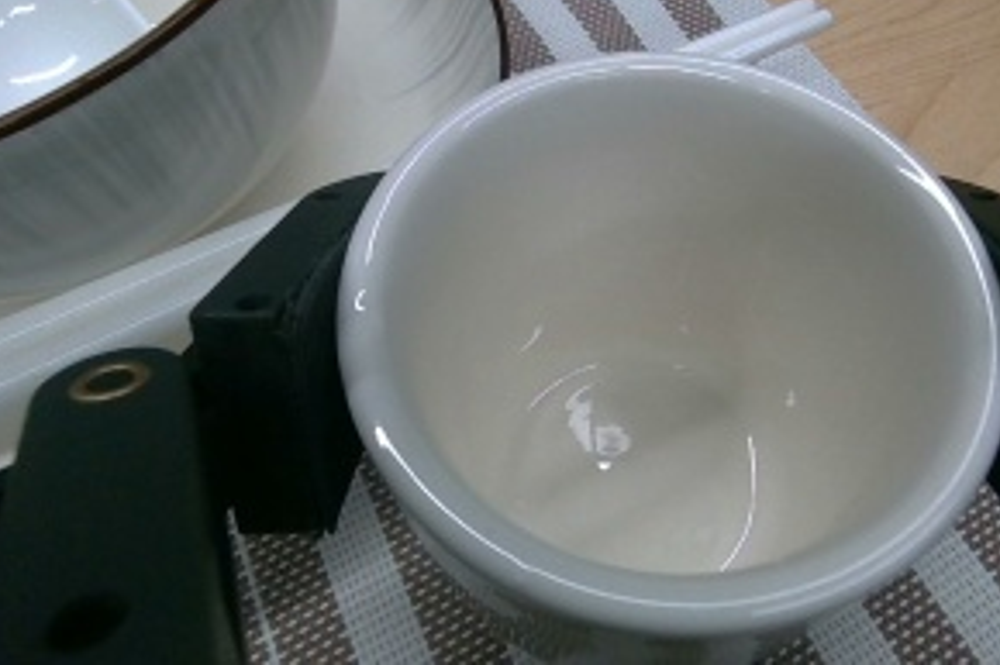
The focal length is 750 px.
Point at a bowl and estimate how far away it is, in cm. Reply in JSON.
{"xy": [674, 346], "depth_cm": 12.4}
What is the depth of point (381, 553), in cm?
13.1
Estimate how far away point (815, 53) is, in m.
0.194
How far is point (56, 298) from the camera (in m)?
0.113
